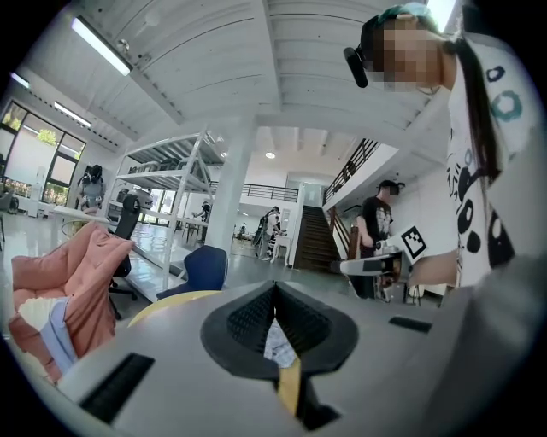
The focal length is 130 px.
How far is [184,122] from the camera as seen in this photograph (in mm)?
1824

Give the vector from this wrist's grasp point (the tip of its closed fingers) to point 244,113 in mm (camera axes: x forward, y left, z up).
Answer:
(1440, 408, 1649)

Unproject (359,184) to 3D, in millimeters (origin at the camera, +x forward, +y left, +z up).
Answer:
(2898, -2263, 938)

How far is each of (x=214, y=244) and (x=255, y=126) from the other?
1.69 metres

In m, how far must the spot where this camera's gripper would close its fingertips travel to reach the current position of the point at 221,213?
1.35

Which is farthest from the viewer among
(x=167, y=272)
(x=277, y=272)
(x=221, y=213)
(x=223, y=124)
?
(x=277, y=272)

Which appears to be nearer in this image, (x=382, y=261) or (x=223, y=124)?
(x=382, y=261)

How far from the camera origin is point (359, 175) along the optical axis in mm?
2899

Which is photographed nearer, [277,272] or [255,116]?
[255,116]

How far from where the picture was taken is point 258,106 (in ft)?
5.05

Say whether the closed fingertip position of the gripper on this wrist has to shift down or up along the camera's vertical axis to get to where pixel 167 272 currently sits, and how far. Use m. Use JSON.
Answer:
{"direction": "down", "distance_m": 0.397}

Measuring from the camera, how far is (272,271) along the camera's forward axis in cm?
258.3

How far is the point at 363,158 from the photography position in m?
2.92

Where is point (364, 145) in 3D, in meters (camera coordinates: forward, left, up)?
(2.856, -2.602, 2.128)

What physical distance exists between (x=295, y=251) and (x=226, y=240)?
2058mm

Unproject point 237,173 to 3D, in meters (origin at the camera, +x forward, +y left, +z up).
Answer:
(1.413, 0.403, 0.548)

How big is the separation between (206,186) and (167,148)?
0.79m

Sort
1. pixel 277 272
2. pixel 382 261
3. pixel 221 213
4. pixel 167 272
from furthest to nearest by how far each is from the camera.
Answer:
pixel 277 272
pixel 221 213
pixel 167 272
pixel 382 261

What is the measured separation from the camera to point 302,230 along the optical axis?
10.339ft

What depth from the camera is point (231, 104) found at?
158.6 centimetres

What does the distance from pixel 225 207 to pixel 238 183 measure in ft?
1.12

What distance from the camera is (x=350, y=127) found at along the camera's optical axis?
53.79 inches

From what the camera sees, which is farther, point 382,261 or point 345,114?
point 345,114

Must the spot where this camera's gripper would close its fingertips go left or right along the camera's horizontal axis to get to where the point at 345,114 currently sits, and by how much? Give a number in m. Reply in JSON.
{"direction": "right", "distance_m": 1.014}

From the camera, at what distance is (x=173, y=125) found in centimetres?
182.9

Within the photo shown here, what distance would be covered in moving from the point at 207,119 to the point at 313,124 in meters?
1.71

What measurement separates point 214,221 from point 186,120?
222.6 centimetres
